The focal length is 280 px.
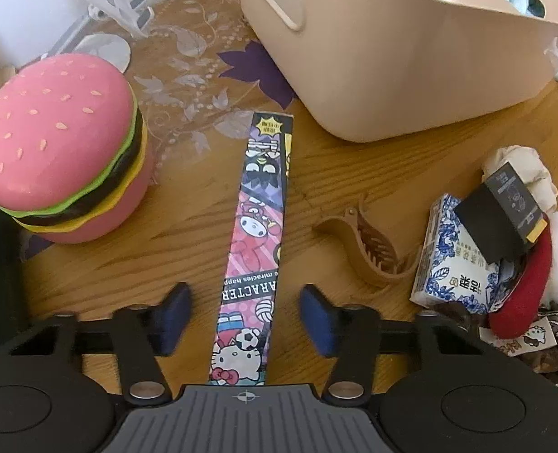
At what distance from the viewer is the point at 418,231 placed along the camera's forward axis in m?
0.17

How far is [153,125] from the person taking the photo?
0.16 meters

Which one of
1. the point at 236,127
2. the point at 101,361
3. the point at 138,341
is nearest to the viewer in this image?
the point at 138,341

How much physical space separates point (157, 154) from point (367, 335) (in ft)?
0.50

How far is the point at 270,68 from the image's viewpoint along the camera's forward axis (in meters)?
0.19

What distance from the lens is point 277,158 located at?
147 millimetres

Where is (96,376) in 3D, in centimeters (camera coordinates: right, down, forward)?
(-9.8, 8.6, 11.4)

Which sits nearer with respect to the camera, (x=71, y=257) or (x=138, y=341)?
(x=138, y=341)

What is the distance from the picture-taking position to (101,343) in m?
0.07

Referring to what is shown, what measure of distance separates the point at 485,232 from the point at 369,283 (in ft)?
0.27

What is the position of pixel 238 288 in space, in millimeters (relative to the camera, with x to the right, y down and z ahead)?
(-18, 27, 121)

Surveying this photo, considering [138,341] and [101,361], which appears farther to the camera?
[101,361]

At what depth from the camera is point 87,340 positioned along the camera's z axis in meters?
0.07

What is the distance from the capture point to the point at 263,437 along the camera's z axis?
0.04 meters

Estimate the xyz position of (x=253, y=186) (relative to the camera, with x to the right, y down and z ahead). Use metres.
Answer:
(-0.013, -0.020, 0.139)

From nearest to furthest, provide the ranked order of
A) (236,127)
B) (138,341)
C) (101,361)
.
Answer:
(138,341) → (101,361) → (236,127)

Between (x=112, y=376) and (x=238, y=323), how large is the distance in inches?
3.26

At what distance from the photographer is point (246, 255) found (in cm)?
12.6

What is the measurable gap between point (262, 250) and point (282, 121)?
7.9 cm

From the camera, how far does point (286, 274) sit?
0.494 feet

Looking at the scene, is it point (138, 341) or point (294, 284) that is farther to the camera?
point (294, 284)

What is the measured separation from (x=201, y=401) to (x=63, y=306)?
0.13m

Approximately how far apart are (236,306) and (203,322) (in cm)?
2.8
